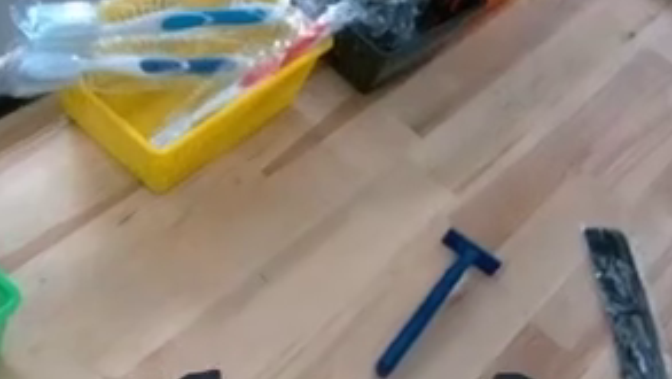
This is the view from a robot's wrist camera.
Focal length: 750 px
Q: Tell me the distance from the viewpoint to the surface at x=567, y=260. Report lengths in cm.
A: 49.3 centimeters
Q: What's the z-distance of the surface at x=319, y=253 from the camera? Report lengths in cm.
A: 45.2 centimeters
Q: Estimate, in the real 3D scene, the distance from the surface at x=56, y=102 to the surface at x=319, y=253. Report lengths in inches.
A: 7.7 inches
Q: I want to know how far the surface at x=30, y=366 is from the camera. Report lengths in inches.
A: 14.4 inches
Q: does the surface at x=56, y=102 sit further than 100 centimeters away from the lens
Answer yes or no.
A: no
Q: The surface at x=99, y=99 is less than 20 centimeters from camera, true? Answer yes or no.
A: no
